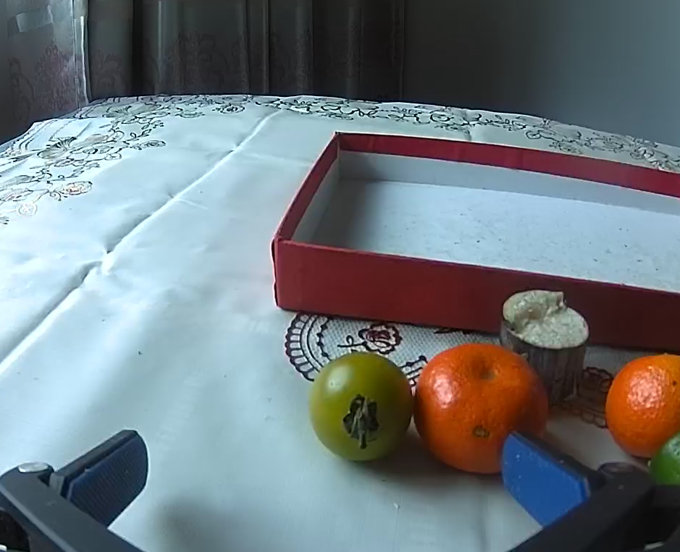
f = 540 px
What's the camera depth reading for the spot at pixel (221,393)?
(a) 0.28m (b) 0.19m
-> b
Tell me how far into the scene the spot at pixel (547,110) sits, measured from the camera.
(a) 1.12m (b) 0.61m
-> a
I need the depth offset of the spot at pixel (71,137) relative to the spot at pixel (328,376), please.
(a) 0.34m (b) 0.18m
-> a
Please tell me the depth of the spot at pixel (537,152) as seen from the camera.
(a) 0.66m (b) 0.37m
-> b
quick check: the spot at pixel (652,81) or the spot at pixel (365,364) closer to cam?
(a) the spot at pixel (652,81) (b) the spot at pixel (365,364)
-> b
